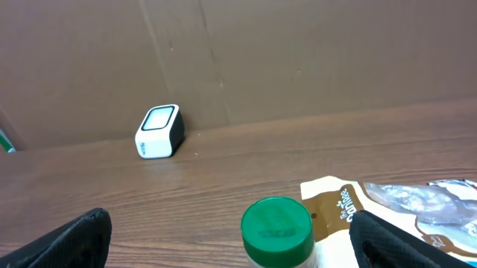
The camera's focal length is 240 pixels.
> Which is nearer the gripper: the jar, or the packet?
the jar
